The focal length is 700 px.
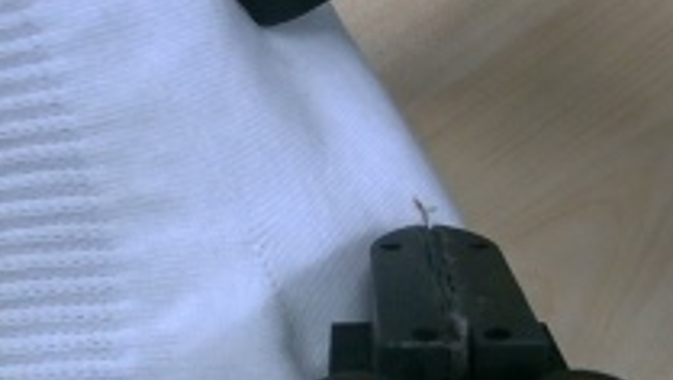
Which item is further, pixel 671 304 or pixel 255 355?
pixel 671 304

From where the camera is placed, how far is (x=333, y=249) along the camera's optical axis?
0.09 m

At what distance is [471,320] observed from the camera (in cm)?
8.0

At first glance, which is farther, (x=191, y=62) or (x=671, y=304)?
(x=671, y=304)

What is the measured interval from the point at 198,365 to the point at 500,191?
0.10 metres

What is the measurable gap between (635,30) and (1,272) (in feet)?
0.57

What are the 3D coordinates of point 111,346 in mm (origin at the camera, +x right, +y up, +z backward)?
(-30, -21, -94)

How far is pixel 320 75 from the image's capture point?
100 millimetres

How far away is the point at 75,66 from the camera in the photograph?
3.75 inches

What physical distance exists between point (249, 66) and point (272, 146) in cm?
1.2

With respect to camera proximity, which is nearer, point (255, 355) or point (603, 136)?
point (255, 355)

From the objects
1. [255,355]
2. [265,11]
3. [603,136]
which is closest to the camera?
[255,355]

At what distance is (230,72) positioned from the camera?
0.10m

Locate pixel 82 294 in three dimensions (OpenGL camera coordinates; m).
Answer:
(-0.034, -0.014, -0.094)

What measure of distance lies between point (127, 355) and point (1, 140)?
0.03 m

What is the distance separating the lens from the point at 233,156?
0.10 m

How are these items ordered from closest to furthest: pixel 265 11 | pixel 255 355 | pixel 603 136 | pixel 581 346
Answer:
1. pixel 255 355
2. pixel 265 11
3. pixel 581 346
4. pixel 603 136

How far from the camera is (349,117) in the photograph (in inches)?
3.94

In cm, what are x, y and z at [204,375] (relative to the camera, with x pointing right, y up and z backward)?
(-1.5, -2.2, -8.2)

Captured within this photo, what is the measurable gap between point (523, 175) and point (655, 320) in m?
0.04

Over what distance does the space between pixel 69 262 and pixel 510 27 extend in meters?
0.13

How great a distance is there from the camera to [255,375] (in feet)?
0.27

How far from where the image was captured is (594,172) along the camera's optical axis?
169mm
